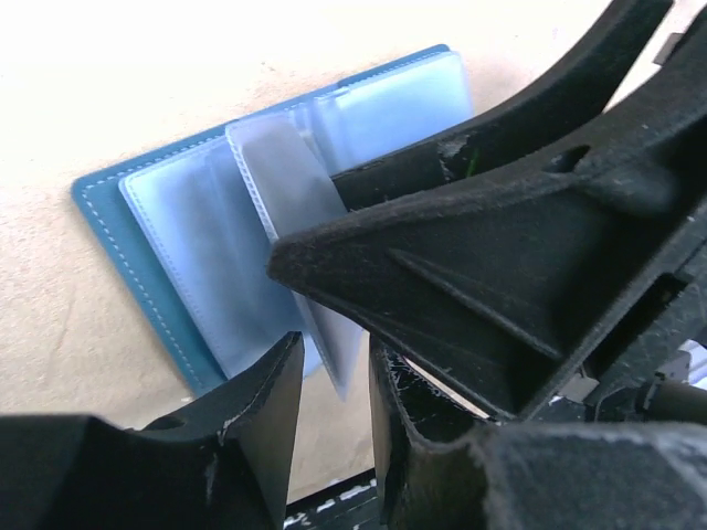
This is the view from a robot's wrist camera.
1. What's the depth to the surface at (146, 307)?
14.3cm
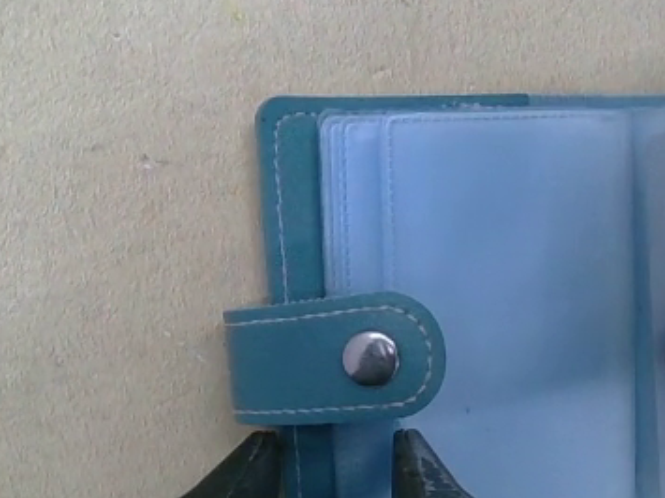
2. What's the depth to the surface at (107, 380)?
14.4cm
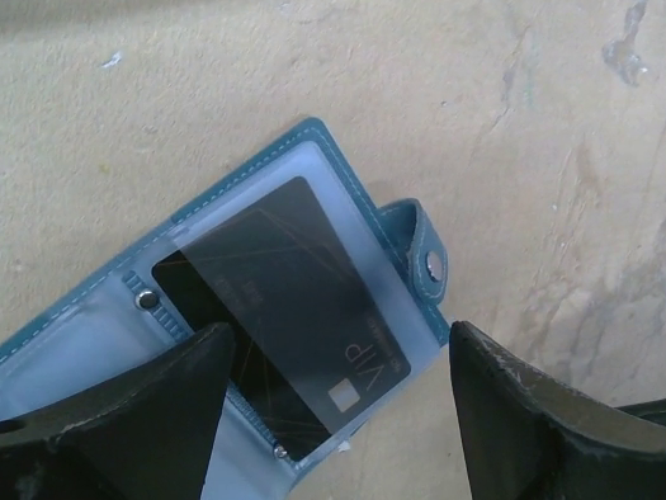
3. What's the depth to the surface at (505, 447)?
9.1cm
